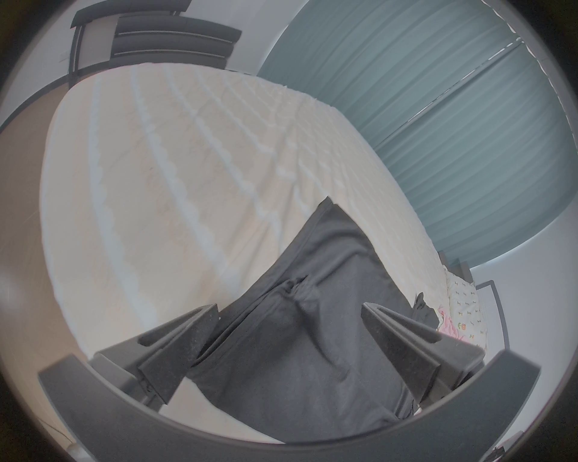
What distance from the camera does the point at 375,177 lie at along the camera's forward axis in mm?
616

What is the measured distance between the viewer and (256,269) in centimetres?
15.3

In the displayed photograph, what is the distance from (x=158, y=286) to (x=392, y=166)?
168.5cm

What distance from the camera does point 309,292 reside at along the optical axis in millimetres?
171

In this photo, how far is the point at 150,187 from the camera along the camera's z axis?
0.402 feet

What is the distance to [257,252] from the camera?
0.163m

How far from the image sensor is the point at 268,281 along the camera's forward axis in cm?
15.2

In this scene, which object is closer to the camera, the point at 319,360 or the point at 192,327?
the point at 192,327

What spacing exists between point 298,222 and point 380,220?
12.81 inches

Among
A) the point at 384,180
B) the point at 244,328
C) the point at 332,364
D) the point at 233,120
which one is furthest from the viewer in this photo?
the point at 384,180

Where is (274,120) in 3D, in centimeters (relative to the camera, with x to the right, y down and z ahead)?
(-3.2, -25.6, 31.6)

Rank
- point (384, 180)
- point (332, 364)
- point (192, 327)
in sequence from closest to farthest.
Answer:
point (192, 327) → point (332, 364) → point (384, 180)

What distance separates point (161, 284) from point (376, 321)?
6.08 inches

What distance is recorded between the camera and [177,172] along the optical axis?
0.145 meters

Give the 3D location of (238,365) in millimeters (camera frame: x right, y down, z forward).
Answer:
(-41, 110, 101)

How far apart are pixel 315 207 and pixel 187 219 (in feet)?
0.615

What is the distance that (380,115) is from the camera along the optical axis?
1063 millimetres

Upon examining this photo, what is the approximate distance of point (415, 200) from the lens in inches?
48.30

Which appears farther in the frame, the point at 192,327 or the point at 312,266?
the point at 312,266

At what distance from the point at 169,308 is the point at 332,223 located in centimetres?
23.0

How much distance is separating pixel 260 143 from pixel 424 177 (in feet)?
5.117

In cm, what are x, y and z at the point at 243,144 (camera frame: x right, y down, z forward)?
(-7.2, -13.9, 22.5)

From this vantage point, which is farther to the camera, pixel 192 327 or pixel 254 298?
pixel 254 298
